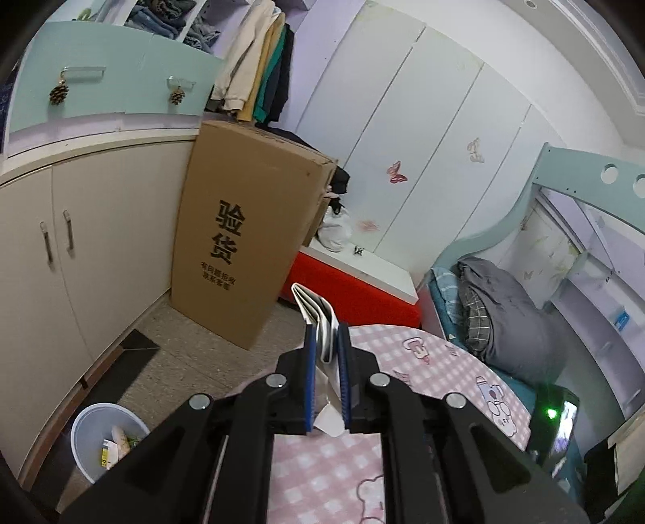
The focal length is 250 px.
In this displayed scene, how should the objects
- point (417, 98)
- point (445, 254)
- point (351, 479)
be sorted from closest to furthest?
point (351, 479) → point (417, 98) → point (445, 254)

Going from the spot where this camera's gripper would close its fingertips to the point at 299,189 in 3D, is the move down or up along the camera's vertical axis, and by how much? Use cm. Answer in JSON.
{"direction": "up", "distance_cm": 26.3}

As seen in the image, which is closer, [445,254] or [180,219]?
[180,219]

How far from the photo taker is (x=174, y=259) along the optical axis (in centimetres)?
86.6

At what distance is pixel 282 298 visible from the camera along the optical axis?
4.336ft

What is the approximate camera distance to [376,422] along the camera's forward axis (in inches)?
2.39

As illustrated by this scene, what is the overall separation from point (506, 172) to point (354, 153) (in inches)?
37.24

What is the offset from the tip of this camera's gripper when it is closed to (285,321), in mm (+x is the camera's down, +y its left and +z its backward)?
(237, 207, -1147)

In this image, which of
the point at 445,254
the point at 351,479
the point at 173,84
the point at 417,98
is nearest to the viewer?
the point at 351,479

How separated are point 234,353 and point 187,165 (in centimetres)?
77.4

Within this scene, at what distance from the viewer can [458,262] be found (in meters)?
1.361

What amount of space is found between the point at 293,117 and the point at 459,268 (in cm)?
128.8

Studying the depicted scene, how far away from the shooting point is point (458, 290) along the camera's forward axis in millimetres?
1243

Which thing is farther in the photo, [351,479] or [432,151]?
[432,151]

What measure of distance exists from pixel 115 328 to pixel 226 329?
0.484 m

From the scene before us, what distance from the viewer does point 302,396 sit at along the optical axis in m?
0.069

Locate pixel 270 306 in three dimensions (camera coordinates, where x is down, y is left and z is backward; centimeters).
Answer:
(14.9, 21.5, -96.2)

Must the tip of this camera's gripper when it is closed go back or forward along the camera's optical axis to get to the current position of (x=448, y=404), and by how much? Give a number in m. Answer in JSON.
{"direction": "back", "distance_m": 0.073}

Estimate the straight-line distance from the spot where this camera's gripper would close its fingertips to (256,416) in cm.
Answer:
7.7

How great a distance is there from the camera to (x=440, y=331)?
3.581 ft

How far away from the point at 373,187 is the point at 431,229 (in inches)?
16.97

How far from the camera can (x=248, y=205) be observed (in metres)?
0.723

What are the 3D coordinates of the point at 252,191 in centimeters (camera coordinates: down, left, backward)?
(-23.5, 22.0, -70.0)

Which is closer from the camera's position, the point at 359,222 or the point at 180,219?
the point at 180,219

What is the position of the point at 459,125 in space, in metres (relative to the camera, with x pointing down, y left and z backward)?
(-0.808, -0.757, -1.067)

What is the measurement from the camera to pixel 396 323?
1271mm

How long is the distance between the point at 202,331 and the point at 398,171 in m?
1.285
